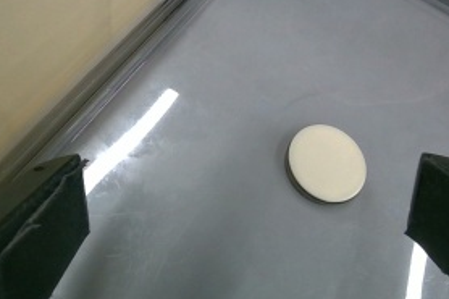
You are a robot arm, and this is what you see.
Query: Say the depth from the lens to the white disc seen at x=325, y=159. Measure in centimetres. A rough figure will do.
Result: Roughly 15 cm.
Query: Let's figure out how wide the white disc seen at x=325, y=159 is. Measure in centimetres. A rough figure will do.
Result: Roughly 3 cm.
